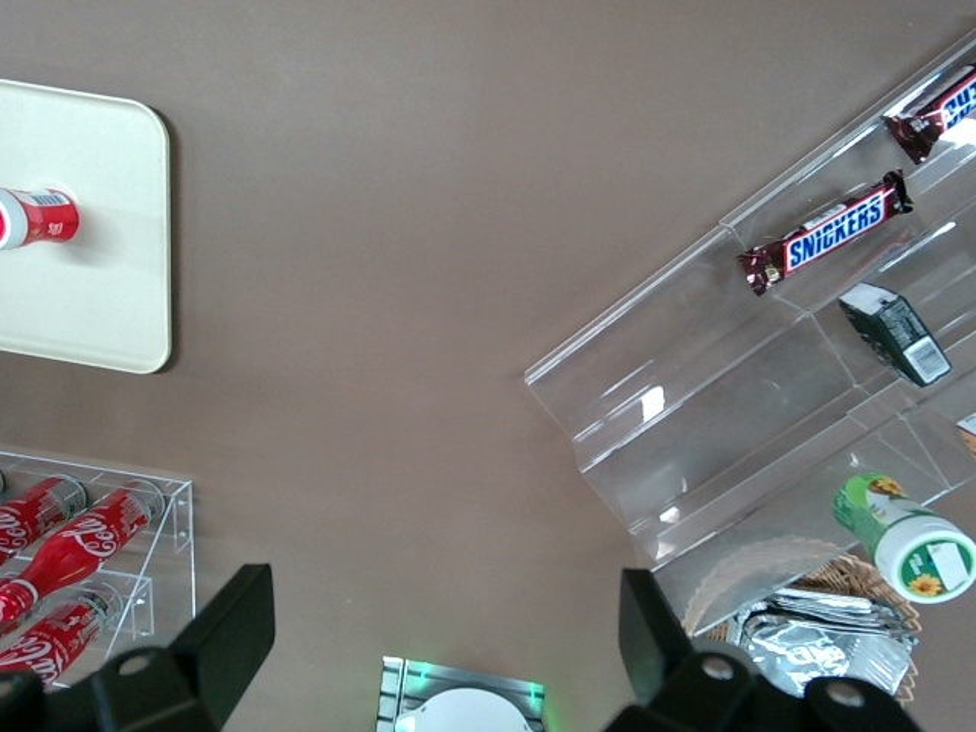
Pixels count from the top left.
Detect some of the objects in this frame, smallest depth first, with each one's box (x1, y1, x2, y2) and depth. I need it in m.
- Snickers chocolate bar: [737, 171, 912, 296], 0.504 m
- clear plastic display rack: [526, 30, 976, 631], 0.606 m

